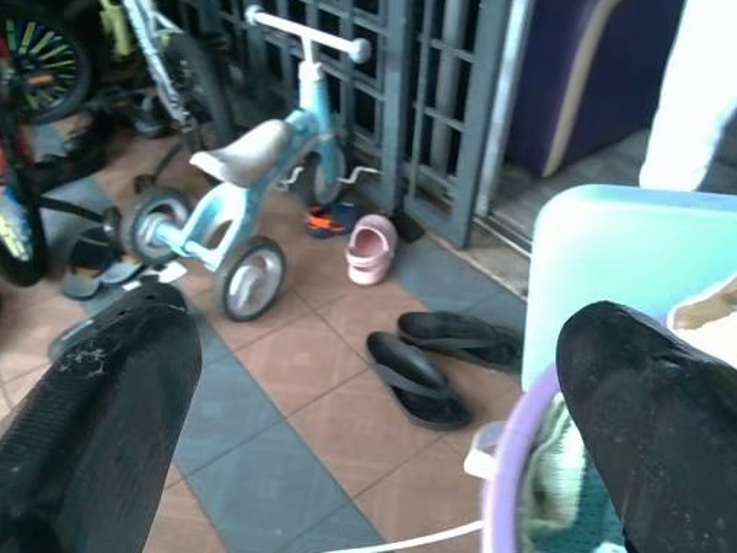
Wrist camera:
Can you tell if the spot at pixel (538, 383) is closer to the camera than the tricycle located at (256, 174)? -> yes
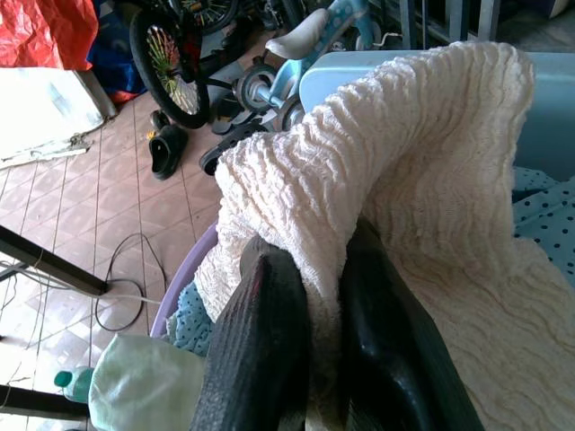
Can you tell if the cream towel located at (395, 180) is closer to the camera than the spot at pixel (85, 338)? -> yes
